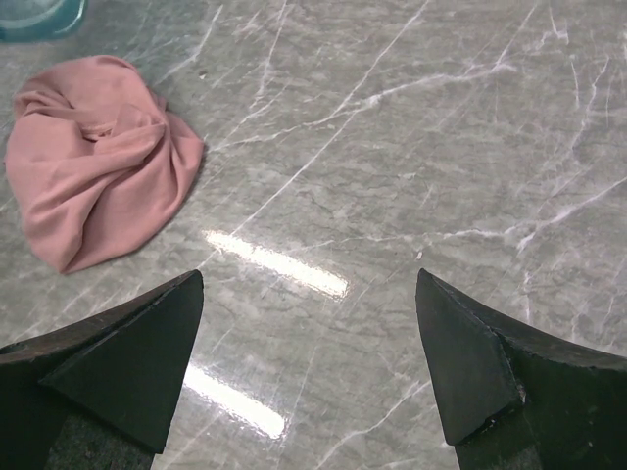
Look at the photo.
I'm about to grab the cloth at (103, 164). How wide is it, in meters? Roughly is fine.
0.20 meters

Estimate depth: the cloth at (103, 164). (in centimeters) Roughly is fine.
40 centimeters

